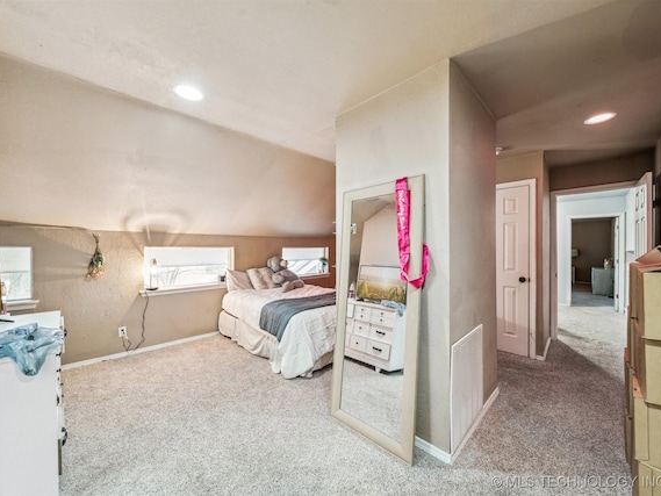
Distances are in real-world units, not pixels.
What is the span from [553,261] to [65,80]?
17.9 feet

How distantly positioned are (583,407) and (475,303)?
1394mm

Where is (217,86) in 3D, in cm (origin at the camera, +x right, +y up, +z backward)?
(-82, 118, -205)

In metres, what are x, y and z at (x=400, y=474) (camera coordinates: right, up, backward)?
(0.41, -1.34, -1.64)

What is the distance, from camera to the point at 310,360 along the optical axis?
112 inches

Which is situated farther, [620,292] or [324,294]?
[620,292]

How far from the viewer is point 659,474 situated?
1.25 m

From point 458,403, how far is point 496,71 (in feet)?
7.04

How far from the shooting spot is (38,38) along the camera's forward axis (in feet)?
5.27

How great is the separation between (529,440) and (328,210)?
13.4 feet

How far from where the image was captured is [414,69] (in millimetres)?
1791

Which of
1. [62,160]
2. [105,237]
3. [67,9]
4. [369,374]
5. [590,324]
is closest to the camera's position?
[67,9]

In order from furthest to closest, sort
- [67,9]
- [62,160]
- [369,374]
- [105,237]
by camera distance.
[105,237] > [62,160] > [369,374] > [67,9]

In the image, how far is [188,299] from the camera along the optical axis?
408cm

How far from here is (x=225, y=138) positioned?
3.02 m

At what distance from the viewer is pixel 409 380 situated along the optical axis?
176cm

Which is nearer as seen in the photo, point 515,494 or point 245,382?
point 515,494

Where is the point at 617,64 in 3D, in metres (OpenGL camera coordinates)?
(1.77, 1.13, -1.71)

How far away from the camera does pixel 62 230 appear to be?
3193 millimetres

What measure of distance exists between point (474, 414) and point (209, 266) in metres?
4.00

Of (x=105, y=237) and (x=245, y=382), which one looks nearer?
(x=245, y=382)

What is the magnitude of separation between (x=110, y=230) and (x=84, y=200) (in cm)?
60

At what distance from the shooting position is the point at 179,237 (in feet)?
13.3
